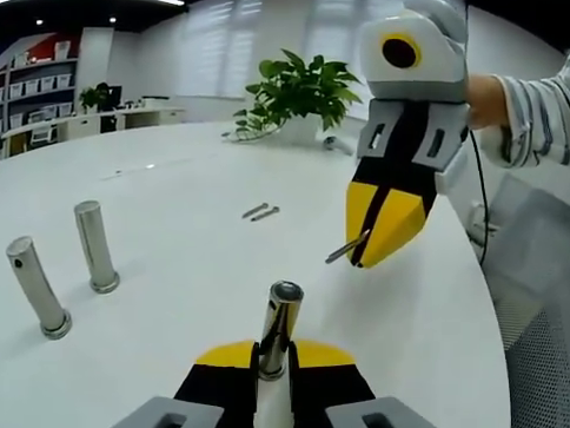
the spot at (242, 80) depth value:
2.929 meters.
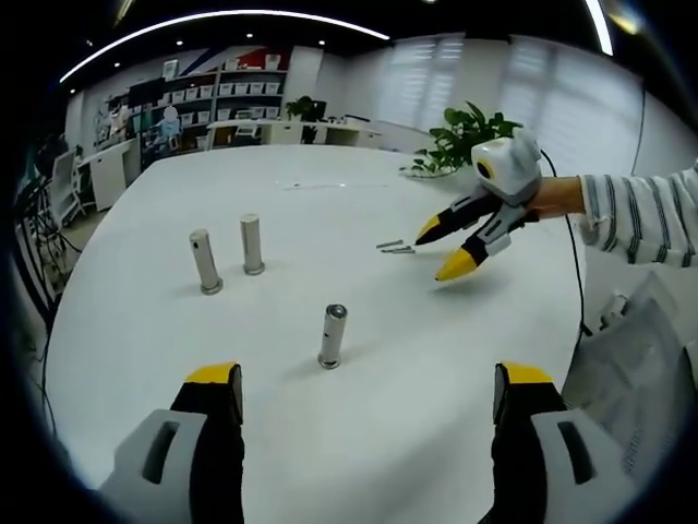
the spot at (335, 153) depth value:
0.881 meters.
